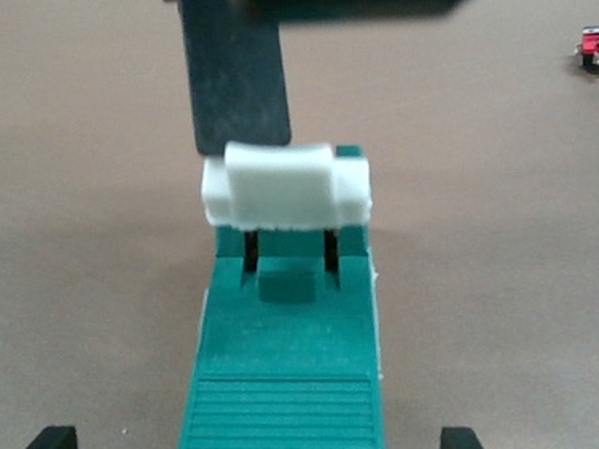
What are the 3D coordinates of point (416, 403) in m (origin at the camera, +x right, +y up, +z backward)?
(0.032, -0.049, -0.168)

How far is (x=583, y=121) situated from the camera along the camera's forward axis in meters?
0.288

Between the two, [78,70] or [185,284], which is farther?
[78,70]

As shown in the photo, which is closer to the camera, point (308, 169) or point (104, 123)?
point (308, 169)

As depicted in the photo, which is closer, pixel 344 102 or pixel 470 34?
pixel 344 102

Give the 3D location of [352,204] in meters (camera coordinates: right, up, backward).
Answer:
(0.013, 0.005, -0.153)

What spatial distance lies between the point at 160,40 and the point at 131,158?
0.141 metres

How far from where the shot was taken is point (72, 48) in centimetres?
38.3

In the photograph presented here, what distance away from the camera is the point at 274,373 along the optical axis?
14.0 cm

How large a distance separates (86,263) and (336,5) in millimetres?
160

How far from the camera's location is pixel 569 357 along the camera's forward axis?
0.179 metres

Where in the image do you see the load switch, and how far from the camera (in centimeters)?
[284, 386], 13.8 centimeters

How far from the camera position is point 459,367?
0.178 meters

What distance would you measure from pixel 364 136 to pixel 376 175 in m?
0.034

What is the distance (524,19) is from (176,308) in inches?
12.14

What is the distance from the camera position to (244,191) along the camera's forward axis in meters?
0.151

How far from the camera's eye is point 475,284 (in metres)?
0.205

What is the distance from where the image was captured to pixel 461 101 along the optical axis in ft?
1.011
